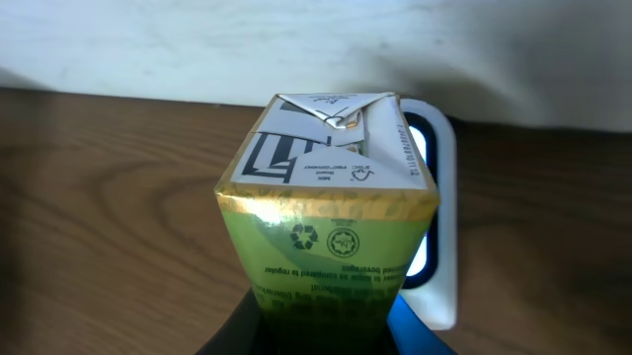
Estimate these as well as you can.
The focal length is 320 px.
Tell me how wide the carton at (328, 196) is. Approximately 1.5 inches.
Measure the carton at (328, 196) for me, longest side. Approximately 2.4 inches.
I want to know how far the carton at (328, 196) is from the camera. It's 2.0 inches away.
